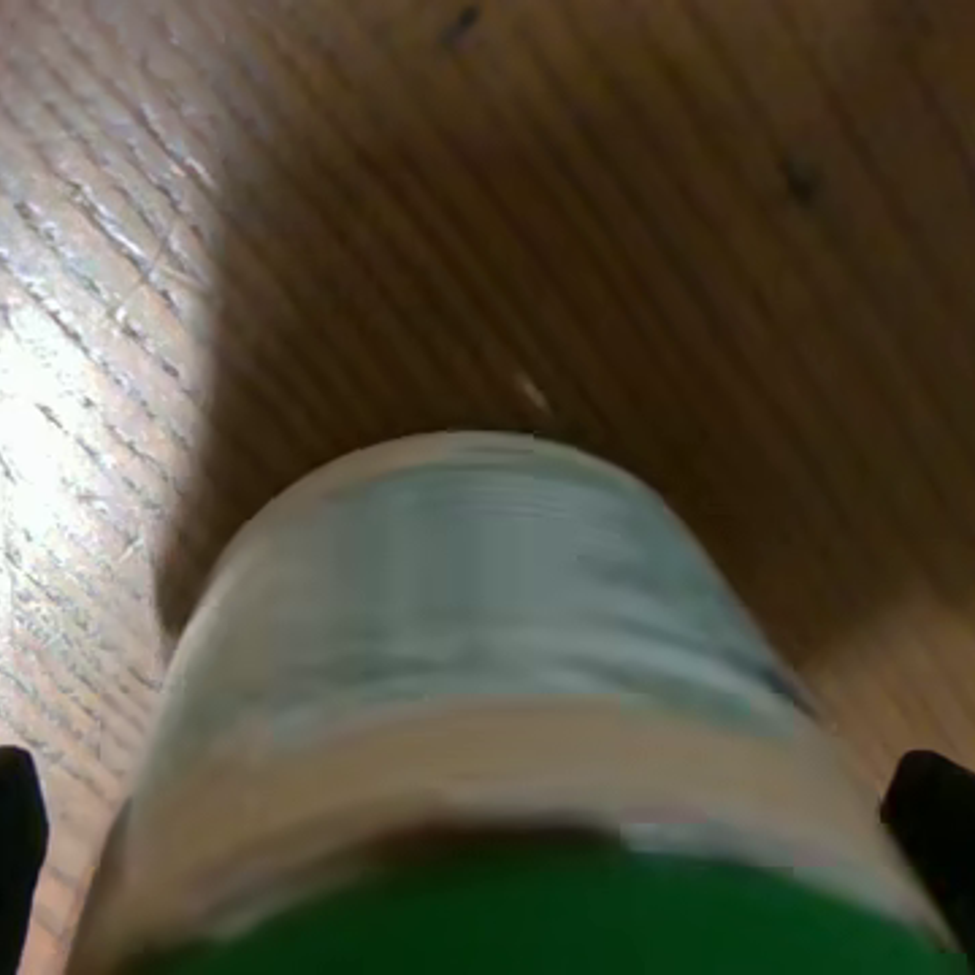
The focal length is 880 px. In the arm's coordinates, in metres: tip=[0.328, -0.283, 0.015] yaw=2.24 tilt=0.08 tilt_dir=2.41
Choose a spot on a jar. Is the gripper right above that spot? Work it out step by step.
Jar: at (488, 624)
Where the gripper would land: (432, 665)
Offset right in the image ≈ 0.003 m
Offset up in the image ≈ 0.028 m
Image right, in the arm's axes = (cos(yaw), sin(yaw)) = (cos(2.24), sin(2.24)) = (-0.620, 0.784)
Image up, in the arm's axes = (-sin(yaw), cos(yaw)) = (-0.784, -0.620)
Move = offset right × image right + offset up × image up = 0.003 × (-0.620, 0.784) + 0.028 × (-0.784, -0.620) = (-0.024, -0.015) m
New position = tip + move = (0.328, -0.283) + (-0.024, -0.015) = (0.304, -0.298) m
Length of the move = √((-0.024)² + (-0.015)²) = 0.028 m
Lined up (within 0.02 m)? 0.028 ≥ 0.02, so no
